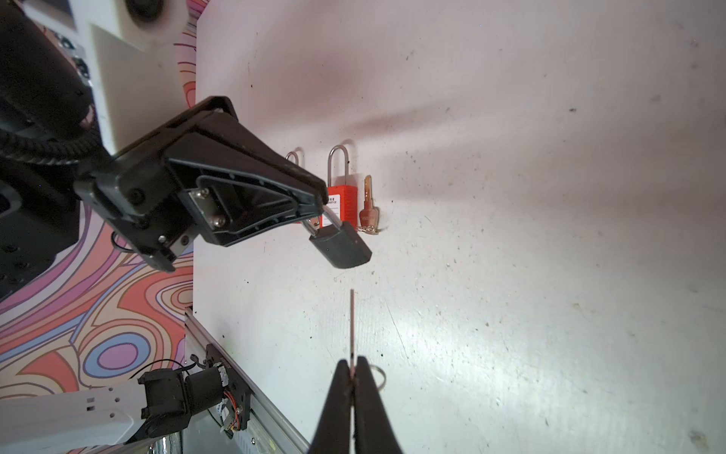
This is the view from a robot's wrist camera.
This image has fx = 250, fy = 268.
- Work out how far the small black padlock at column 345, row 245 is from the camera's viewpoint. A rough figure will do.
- ~16 cm
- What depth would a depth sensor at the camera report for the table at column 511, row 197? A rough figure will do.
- ~17 cm
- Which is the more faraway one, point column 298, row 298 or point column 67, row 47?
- point column 298, row 298
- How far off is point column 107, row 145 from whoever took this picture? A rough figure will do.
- ~13 cm
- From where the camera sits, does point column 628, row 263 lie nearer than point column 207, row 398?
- yep
